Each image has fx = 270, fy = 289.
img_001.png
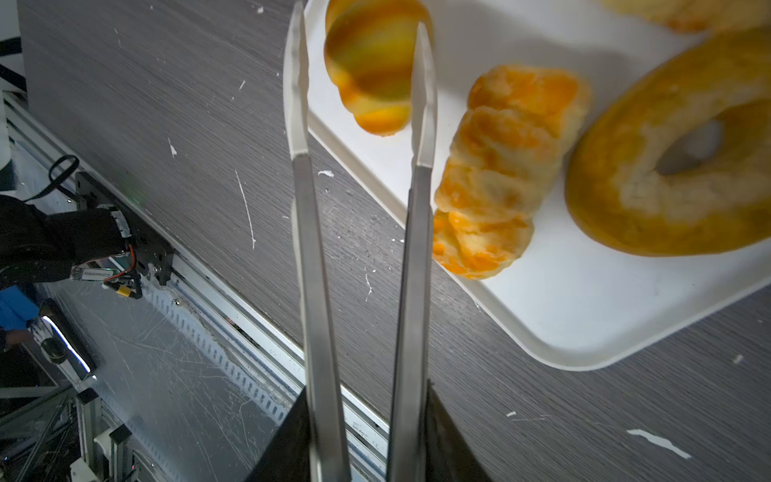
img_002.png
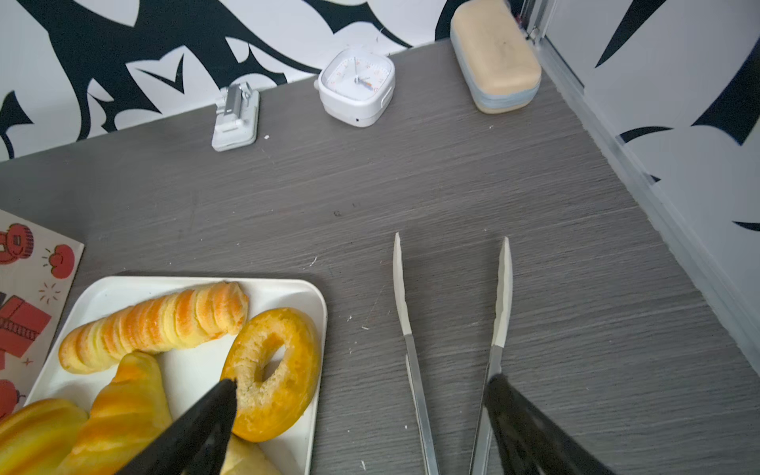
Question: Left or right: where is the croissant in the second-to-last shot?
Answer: right

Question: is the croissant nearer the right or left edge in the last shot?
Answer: left

